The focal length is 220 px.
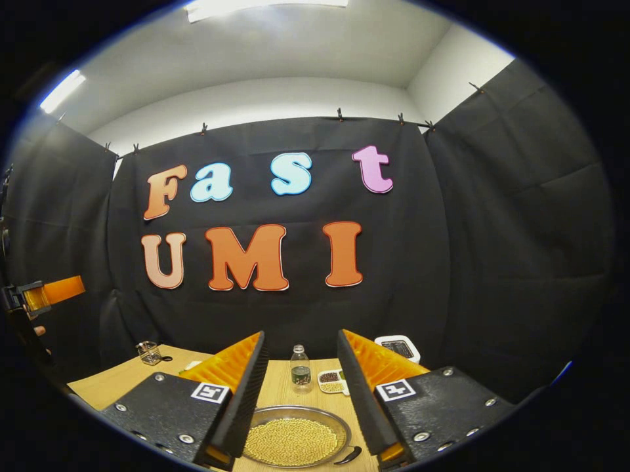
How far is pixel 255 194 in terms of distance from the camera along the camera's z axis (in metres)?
0.866

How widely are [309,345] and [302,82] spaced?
1.853m

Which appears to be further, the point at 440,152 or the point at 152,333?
the point at 440,152

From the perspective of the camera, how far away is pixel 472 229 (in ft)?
2.461

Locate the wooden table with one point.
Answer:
(128, 377)

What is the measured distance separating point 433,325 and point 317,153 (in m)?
1.068

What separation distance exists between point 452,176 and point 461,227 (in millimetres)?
292

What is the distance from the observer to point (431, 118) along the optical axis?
45.79 inches

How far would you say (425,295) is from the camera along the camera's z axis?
0.826 m

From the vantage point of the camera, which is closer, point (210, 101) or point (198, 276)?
point (198, 276)

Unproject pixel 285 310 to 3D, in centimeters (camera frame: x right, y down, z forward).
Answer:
(-11.8, 35.1, 81.6)

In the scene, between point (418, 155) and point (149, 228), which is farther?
point (418, 155)

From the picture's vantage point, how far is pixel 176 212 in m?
0.818

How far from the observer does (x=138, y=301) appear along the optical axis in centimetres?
70.5

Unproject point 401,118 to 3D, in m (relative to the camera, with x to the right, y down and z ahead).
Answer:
(0.518, -0.778, 0.967)

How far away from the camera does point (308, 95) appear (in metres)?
1.123

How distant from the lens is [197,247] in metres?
0.812

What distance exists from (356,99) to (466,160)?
2.951 feet
